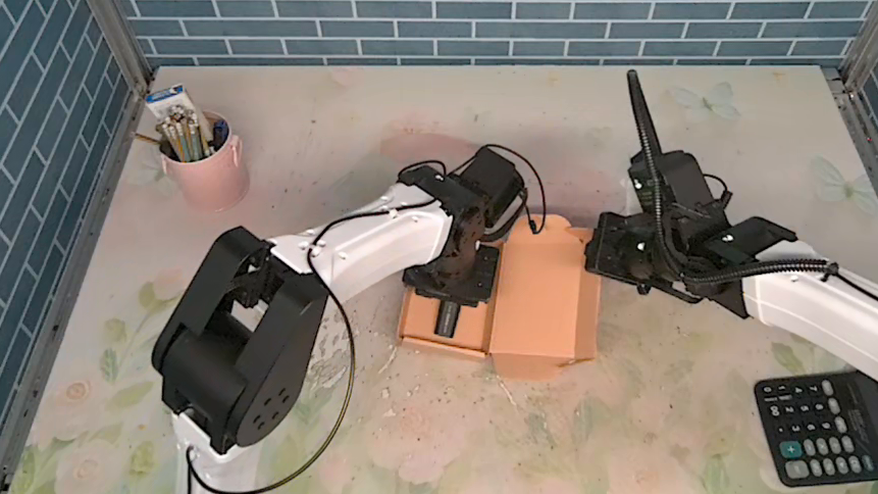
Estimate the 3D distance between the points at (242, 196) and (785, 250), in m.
0.745
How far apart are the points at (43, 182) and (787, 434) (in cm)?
97.8
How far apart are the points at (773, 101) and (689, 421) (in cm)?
57.1
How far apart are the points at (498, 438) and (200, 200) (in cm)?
52.2
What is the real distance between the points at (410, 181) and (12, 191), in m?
0.565
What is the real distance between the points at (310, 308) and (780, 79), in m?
0.995
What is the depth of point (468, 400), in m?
0.893
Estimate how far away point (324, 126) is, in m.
1.173
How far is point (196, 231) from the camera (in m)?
1.045
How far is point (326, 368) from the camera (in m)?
0.914
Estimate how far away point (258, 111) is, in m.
1.180
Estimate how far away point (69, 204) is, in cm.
106.8
